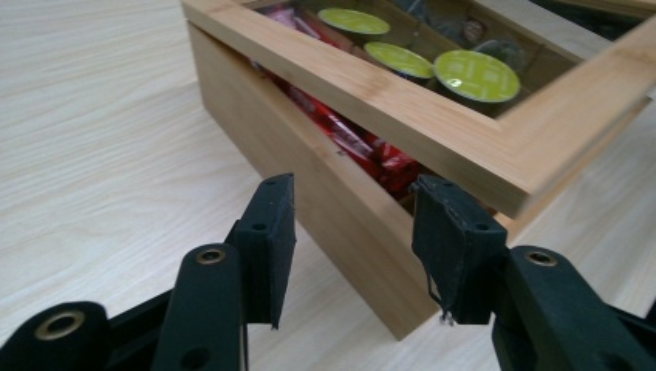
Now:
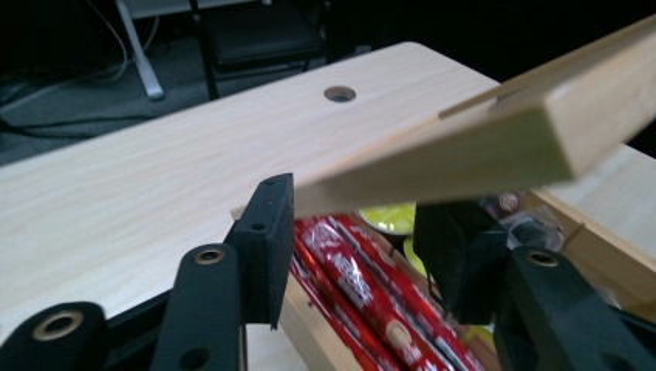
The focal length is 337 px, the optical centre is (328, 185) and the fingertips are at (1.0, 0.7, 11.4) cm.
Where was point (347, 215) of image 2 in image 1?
[305, 16]
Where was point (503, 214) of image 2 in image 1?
[468, 43]
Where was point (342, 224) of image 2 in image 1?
[300, 20]
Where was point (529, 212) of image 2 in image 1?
[494, 39]
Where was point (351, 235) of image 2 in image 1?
[309, 28]
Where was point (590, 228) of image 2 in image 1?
[549, 47]
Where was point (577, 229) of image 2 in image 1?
[537, 52]
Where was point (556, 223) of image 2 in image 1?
[518, 48]
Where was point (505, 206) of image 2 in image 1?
[469, 35]
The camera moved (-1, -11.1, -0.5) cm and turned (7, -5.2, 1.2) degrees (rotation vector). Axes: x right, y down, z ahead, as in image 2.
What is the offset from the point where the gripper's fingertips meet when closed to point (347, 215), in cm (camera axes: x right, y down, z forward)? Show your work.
Same point in image 1: (305, 16)
Lens distortion: small
Without the rotation = (305, 16) rotated by (-7, 5.2, -1.2) degrees = (333, 65)
Parallax in y = 65 - 215 = -150 px
Pixels from centre = 65 - 185 = -120 px
Depth = (focal length * move down - pixels from centre * move ahead) / parallax = (337 * (-11.1) - (-120) * (-0.5)) / (-150) = (-3740.7 - 60) / (-150) = -3800.7 / (-150) = 25.3 cm
Right of the camera = (x - centre x) * depth / focal length = (347 - 328) * 25.3 / 337 = 1.4 cm
Down from the camera = (y - centre y) * depth / focal length = (215 - 185) * 25.3 / 337 = 2.3 cm
Offset = (right, down, depth) - fingertips = (1.4, 2.3, 25.3) - (1.0, 0.7, 11.4) = (0.4, 1.6, 13.9) cm
If I closed now, would that point be between the fingertips? no
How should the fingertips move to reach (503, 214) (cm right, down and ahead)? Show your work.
Same point in image 1: (468, 43)
Lens distortion: small
Without the rotation = (468, 43) rotated by (-7, 5.2, -1.2) degrees = (496, 81)
Parallax in y = 81 - 214 = -133 px
Pixels from centre = 81 - 185 = -104 px
Depth = (focal length * move down - pixels from centre * move ahead) / parallax = (337 * (-11.1) - (-104) * (-0.5)) / (-133) = (-3740.7 - 52) / (-133) = -3792.7 / (-133) = 28.5 cm
Right of the camera = (x - centre x) * depth / focal length = (503 - 328) * 28.5 / 337 = 14.8 cm
Down from the camera = (y - centre y) * depth / focal length = (214 - 185) * 28.5 / 337 = 2.5 cm
Offset = (right, down, depth) - fingertips = (14.8, 2.5, 28.5) - (1.0, 0.7, 11.4) = (13.8, 1.8, 17.1) cm
If I closed now, would that point be between the fingertips? no
